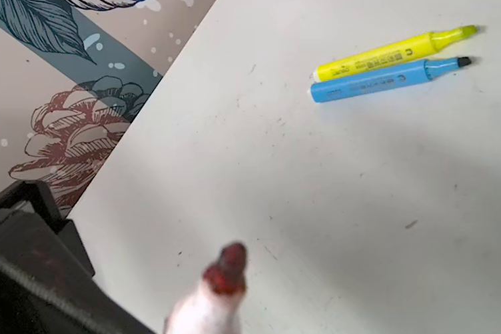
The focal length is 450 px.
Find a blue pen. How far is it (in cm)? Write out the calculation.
Position in the image: (413, 73)
Edges: (310, 93), (472, 62)
Apparent size = √((472 - 310)² + (93 - 62)²) = 165 px
Physical size ≈ 11.6 cm
Distance = focal length × physical size / apparent size = 450 × 11.6 / 165 = 31.6 cm
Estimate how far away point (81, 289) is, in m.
0.130
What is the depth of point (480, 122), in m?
0.272
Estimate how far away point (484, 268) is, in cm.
23.3
